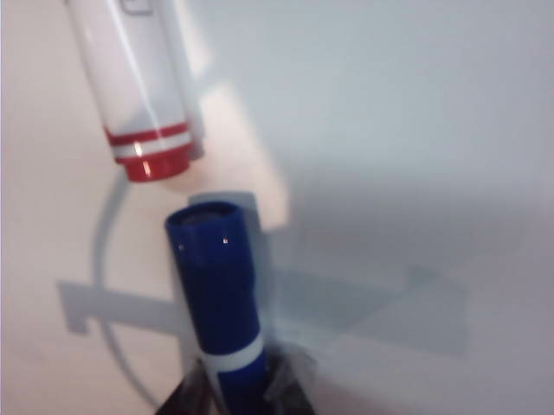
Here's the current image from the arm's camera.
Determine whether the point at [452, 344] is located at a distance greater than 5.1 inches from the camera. no
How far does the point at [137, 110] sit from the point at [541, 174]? 2.9 inches
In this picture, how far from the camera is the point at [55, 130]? 3.6 inches
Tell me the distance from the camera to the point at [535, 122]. 2.7 inches
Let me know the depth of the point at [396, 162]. 3.0 inches
